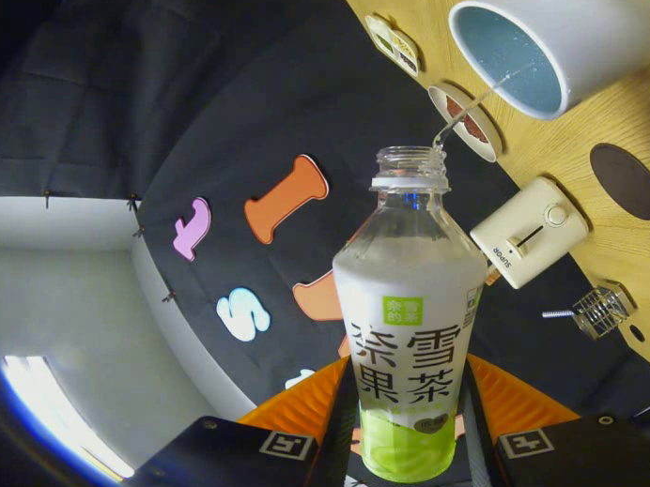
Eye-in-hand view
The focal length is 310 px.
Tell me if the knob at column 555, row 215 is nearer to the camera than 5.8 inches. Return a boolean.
false

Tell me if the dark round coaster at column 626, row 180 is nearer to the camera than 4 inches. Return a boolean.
false

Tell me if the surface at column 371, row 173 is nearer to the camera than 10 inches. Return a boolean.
false

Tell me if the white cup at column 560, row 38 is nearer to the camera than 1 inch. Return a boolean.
false

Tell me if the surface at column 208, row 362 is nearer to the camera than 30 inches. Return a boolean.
false

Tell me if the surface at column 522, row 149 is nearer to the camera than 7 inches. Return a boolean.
false

